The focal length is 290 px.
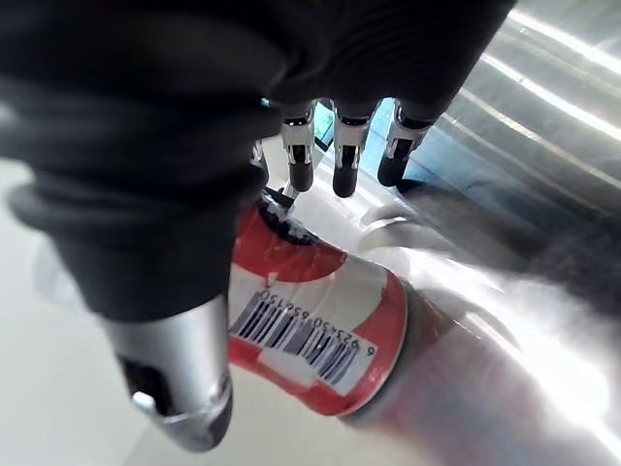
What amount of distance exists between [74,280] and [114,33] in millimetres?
51

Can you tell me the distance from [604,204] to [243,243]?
0.187 m

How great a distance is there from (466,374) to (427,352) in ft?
0.058

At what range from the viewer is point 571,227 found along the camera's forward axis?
0.161 meters

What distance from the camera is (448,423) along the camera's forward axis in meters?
0.127

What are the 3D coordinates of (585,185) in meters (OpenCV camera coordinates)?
(0.156, -0.032, 0.161)

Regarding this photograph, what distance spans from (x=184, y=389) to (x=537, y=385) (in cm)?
14.1

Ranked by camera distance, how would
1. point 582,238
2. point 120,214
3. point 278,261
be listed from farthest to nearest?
point 582,238
point 278,261
point 120,214

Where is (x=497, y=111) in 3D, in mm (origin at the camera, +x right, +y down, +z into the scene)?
(131, -90, 198)

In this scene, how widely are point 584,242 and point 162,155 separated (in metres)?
0.201

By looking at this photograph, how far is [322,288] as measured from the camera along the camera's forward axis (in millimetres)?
118

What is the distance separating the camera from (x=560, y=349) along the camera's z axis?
0.431 feet

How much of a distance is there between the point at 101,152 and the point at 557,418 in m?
0.171

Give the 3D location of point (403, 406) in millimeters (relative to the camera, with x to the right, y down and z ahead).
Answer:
(47, 75, 137)

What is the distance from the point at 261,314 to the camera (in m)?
0.113

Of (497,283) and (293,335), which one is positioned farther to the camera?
(497,283)

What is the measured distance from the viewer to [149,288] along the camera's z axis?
0.207ft

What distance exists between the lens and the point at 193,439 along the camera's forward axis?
8.4 cm

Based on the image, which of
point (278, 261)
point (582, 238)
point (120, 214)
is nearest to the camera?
point (120, 214)

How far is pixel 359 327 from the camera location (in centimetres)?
12.0

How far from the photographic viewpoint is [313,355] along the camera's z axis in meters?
0.118

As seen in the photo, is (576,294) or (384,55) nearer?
(384,55)
